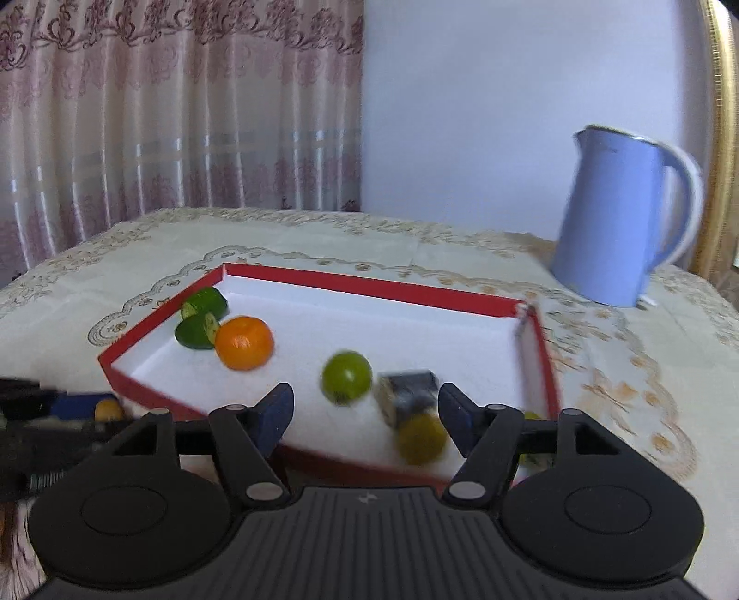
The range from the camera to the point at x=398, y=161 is 1.210 m.
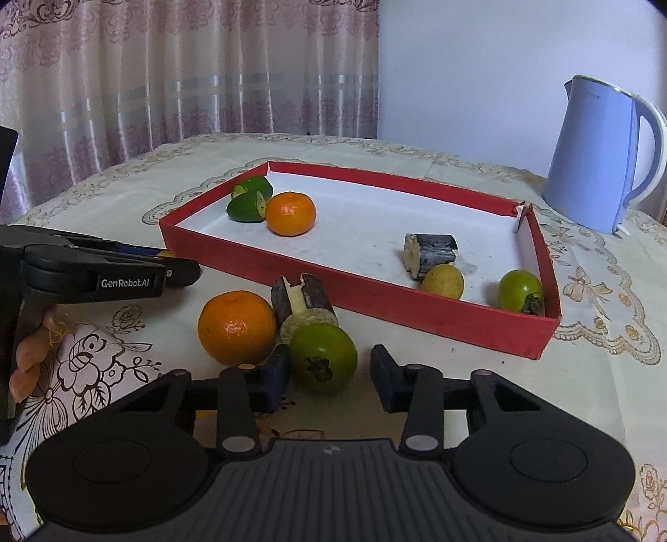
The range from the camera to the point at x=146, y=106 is 0.701 m.
